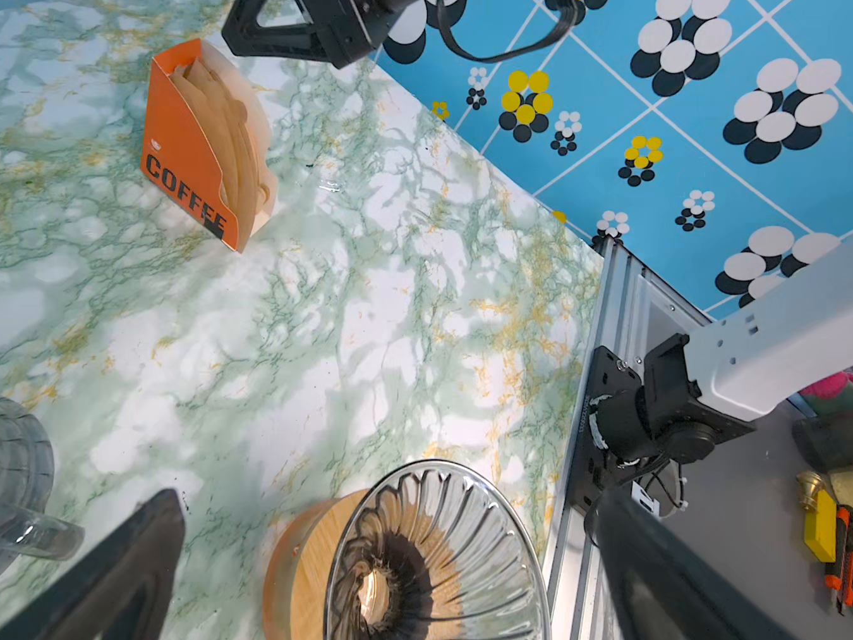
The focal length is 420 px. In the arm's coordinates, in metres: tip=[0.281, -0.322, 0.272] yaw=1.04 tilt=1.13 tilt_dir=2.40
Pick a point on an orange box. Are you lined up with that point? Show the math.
Orange box: at (182, 168)
Spot straight below the gripper: (229, 564)
Gap right in the picture ≈ -0.097 m
Gap up in the picture ≈ 0.260 m
Picture right, in the arm's axes = (cos(yaw), sin(yaw)) = (cos(1.04), sin(1.04)) = (0.506, 0.862)
Picture up, in the arm's axes = (-sin(yaw), cos(yaw)) = (-0.862, 0.506)
Move = gap right × picture right + gap up × picture up = -0.097 × (0.506, 0.862) + 0.260 × (-0.862, 0.506) = (-0.273, 0.048) m
New position = tip + move = (0.281, -0.322) + (-0.273, 0.048) = (0.008, -0.274) m
Length of the move = √((-0.273)² + 0.048²) = 0.277 m
Lined up (within 0.02 m)? 0.277 ≥ 0.02, so no
